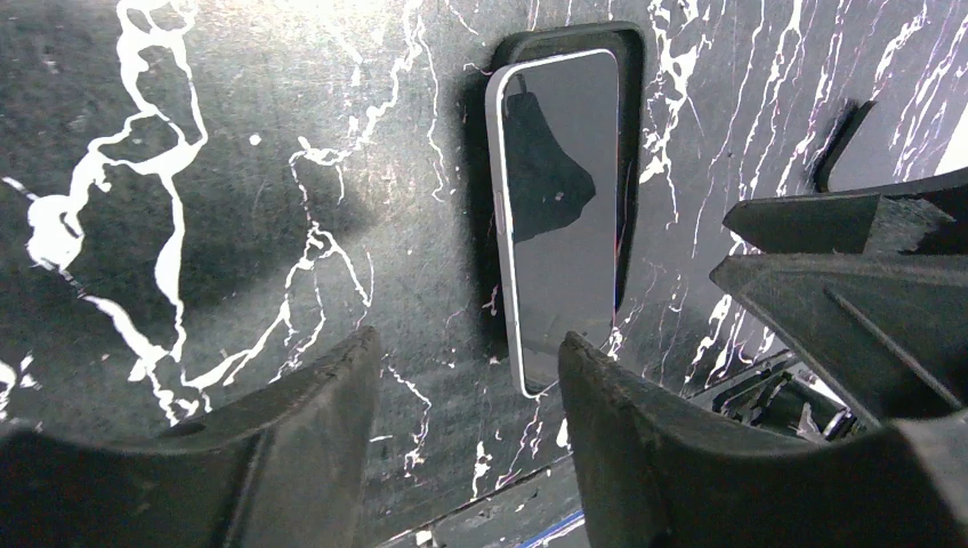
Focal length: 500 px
[request] Determine whether the phone case located at column 616, row 37 is positioned to the right of the gripper in the frame.
[reply] Yes
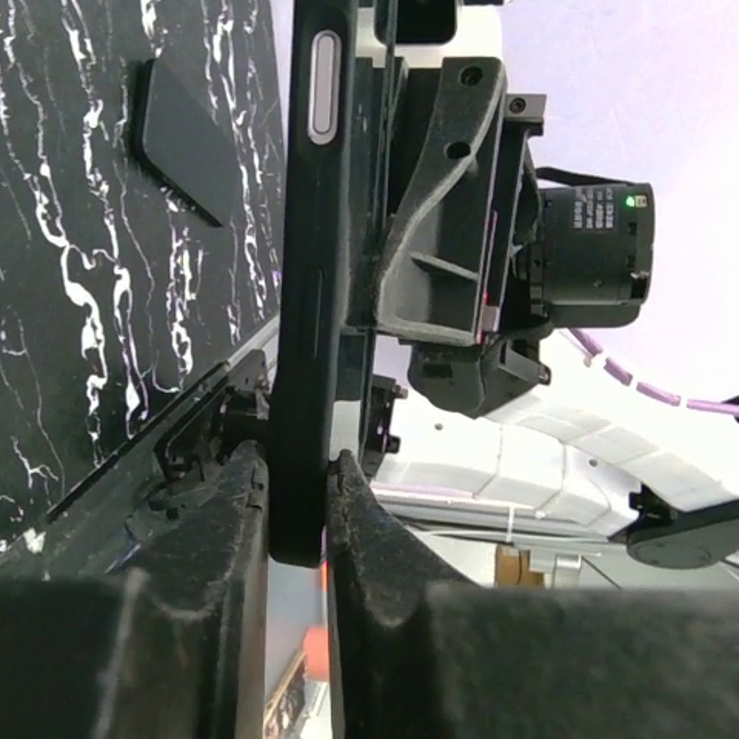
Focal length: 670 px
[request] Determine whether the black phone located at column 185, row 147 is positioned to the right of the gripper in the frame.
[reply] No
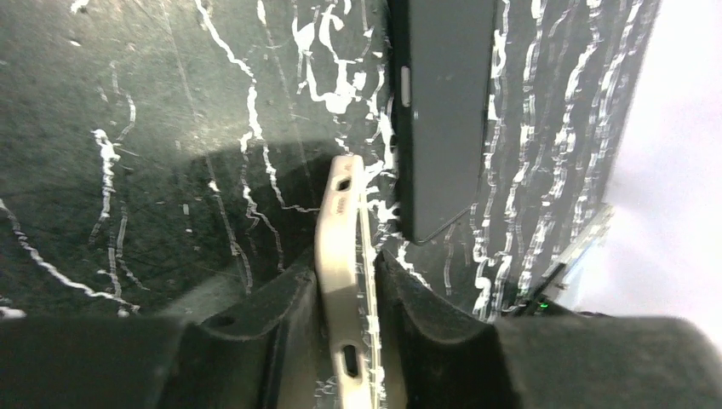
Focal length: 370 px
[request] Determine whether the black phone located at column 442, row 30 is positioned to the right of the gripper in the frame.
[reply] Yes
